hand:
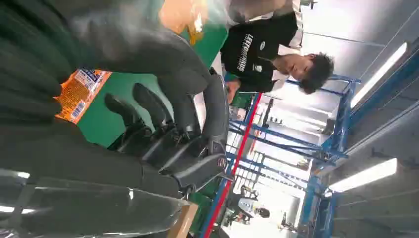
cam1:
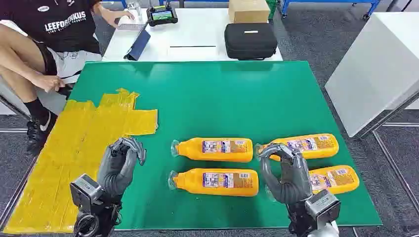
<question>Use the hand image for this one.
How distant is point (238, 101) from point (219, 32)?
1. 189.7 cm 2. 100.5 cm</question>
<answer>1</answer>
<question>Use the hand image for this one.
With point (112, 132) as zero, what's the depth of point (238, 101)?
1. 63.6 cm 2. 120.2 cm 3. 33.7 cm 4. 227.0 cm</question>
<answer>4</answer>
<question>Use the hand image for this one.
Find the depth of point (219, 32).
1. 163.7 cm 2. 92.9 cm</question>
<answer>2</answer>
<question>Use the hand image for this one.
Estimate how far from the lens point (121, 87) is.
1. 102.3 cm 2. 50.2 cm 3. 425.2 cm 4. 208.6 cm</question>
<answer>2</answer>
